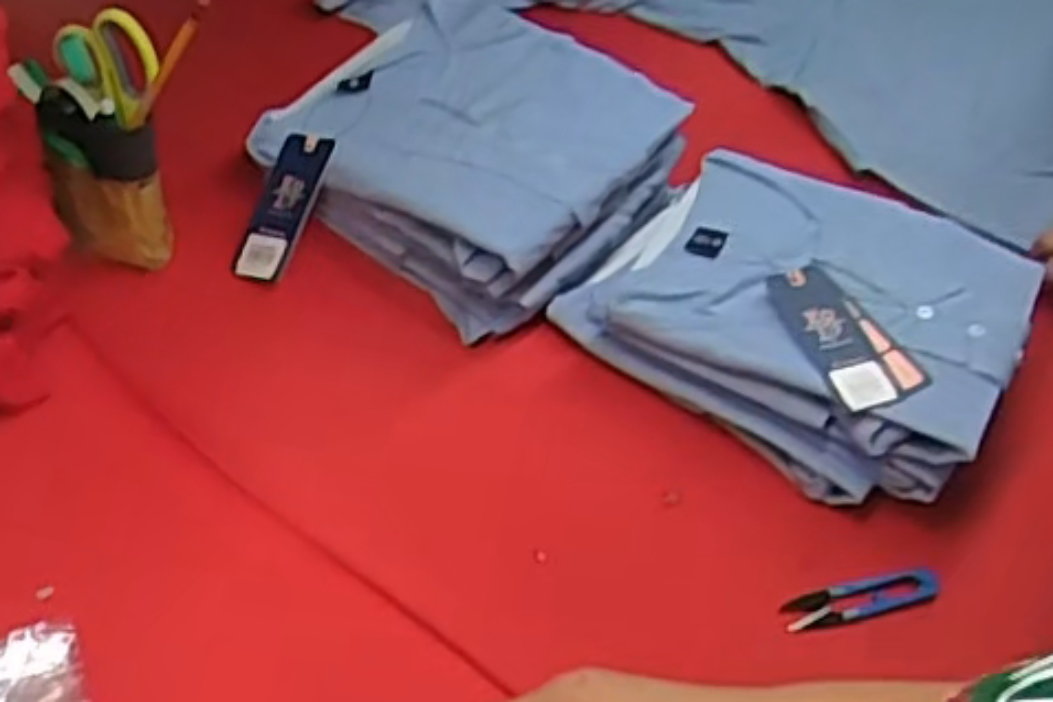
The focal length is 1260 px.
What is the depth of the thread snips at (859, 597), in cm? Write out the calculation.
Edges: (779, 613), (940, 581)
True size ≈ 10.4 cm
Apparent size = √((940 − 779)² + (613 − 581)²) = 164 px
Distance from the camera = focal length × true size / apparent size = 1260 × 10.4 / 164 = 79.9 cm
